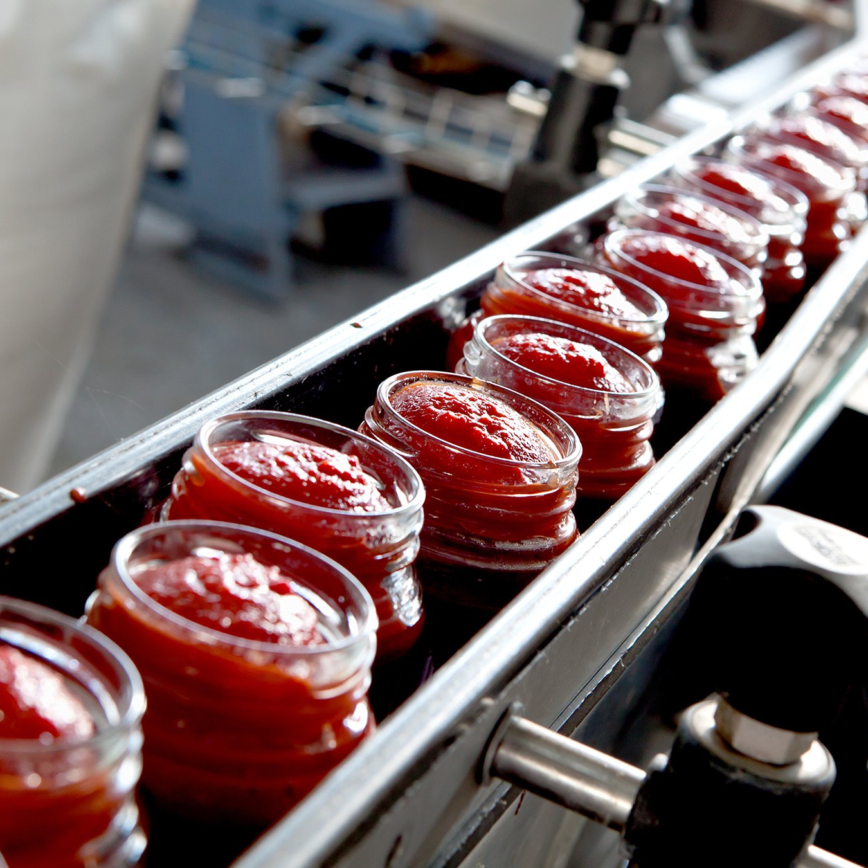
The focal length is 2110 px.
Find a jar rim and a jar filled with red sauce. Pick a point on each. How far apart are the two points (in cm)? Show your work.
Jar rim: at (2, 603), depth ≈ 43.4 cm
Jar filled with red sauce: at (240, 665), depth ≈ 44.7 cm
Difference in the image plane ≈ 5.0 cm
Depth difference = 44.7 − 43.4 = 1.3 cm
Straight-line distance = √(difference in the image plane² + depth difference²) = √(5.0² + 1.3²) = 5.2 cm
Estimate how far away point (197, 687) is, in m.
0.449
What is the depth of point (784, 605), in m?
0.473
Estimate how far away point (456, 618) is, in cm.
57.6
